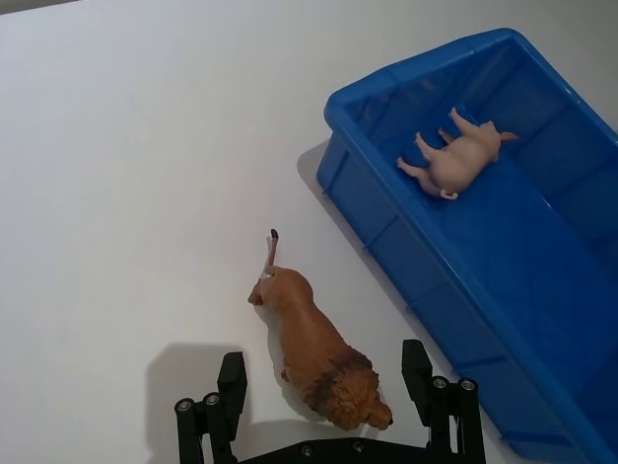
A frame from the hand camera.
Work out how far the spot at pixel (578, 83) is from the brown plastic lion doll seen at (299, 315). A rough figure will do.
16 in
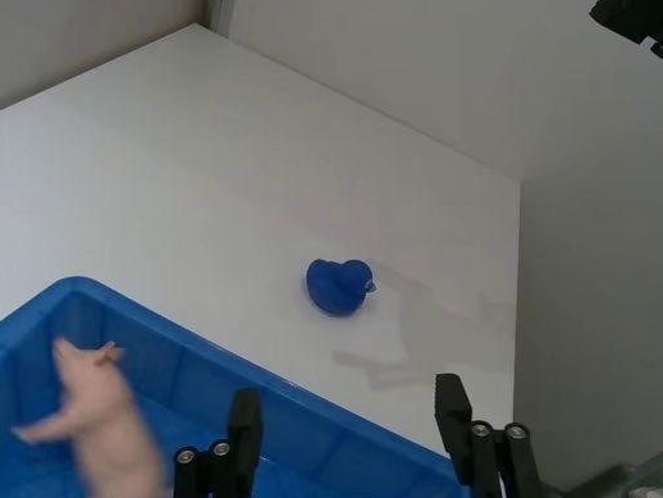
Work out how far the blue toy seen at (339, 286) is from the doll seen at (104, 437). A rough figure will do.
7 in
